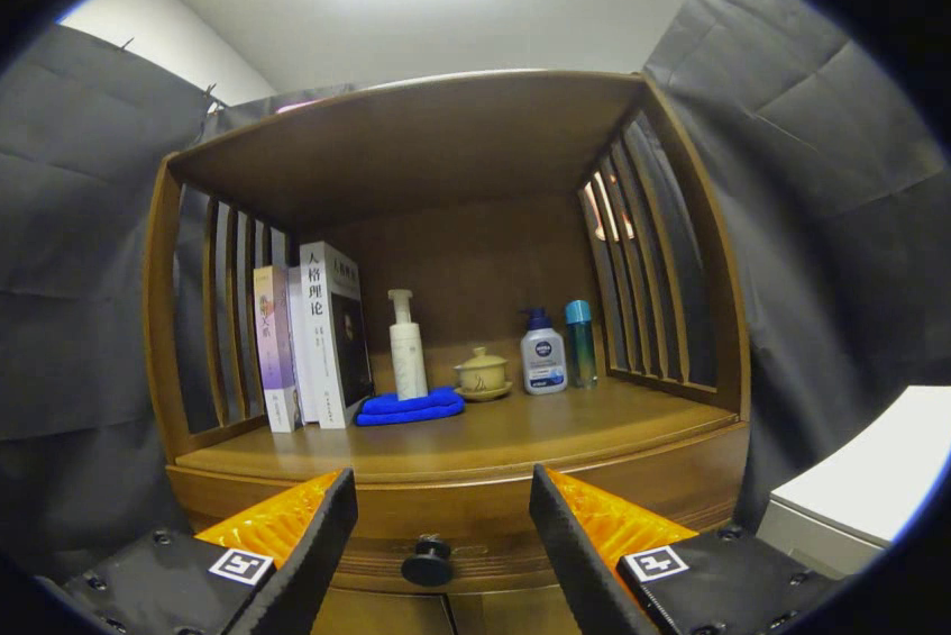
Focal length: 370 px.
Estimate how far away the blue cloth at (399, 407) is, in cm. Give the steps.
Actual span: about 13.2 cm
Edges: (357, 413), (463, 399)
Span in the image = sqrt((463 - 357)^2 + (413 - 399)^2) = 107 px
Depth = focal length * actual span / span in the image = 370 * 13.2 / 107 = 45.6 cm
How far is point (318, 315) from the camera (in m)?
0.435
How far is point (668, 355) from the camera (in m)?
0.398
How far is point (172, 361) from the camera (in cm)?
29.8
